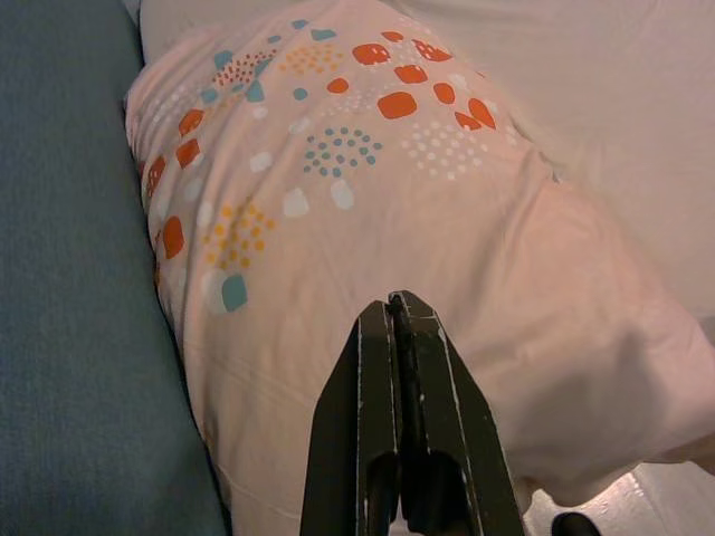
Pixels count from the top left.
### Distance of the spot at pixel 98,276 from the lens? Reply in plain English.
About 11.6 inches from the camera.

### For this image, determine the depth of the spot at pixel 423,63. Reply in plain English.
Approximately 16.1 inches.

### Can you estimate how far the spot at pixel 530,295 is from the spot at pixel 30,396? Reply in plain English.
Roughly 10.8 inches in a straight line.

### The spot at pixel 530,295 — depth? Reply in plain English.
11.4 inches.

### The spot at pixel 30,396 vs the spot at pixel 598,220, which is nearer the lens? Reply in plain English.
The spot at pixel 30,396 is the nearer one.

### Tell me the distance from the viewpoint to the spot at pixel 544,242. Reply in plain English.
12.3 inches from the camera.

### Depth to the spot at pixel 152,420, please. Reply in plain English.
The camera is 11.2 inches from the spot at pixel 152,420.

